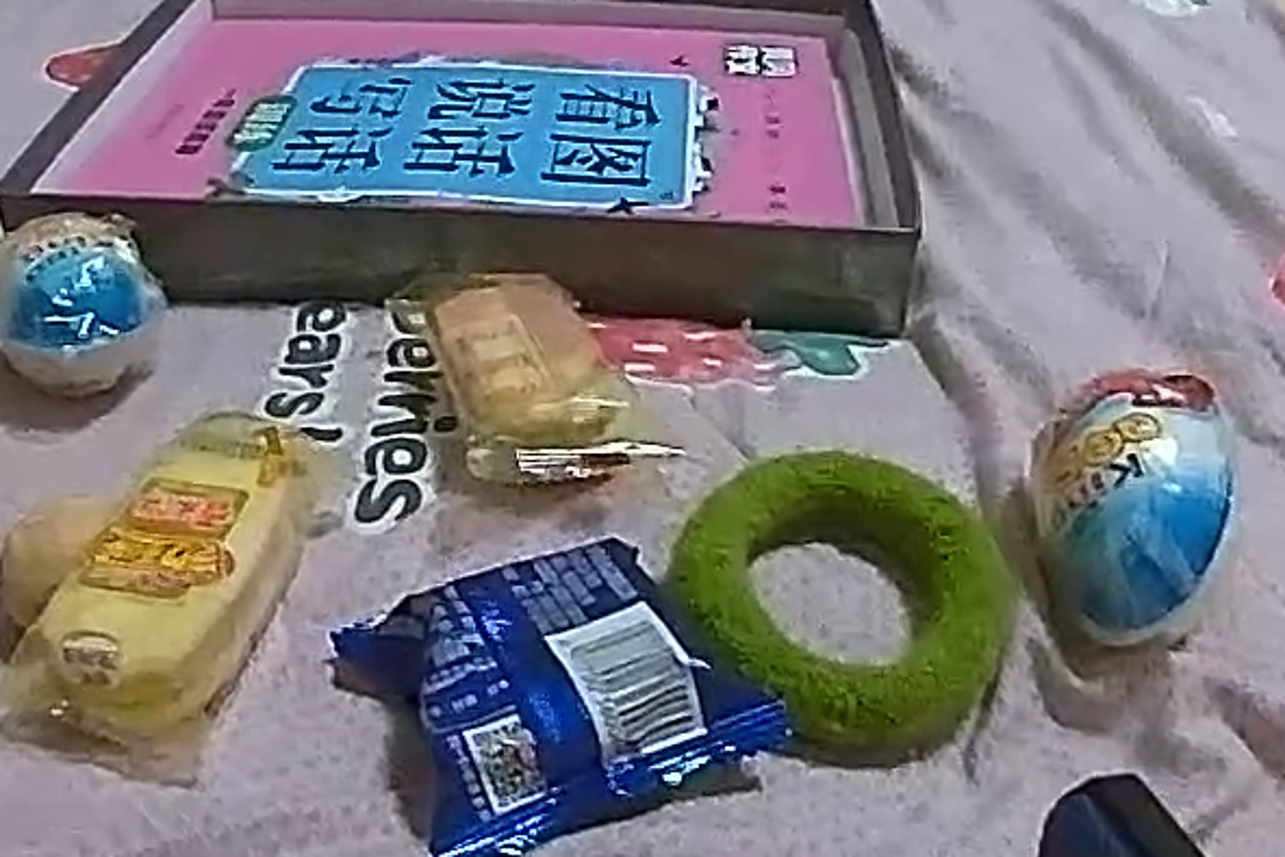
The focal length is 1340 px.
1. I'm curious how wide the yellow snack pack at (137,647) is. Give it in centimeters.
4 cm.
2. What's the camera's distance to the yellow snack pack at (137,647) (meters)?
0.26 m.
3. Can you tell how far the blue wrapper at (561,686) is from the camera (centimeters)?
25 cm.
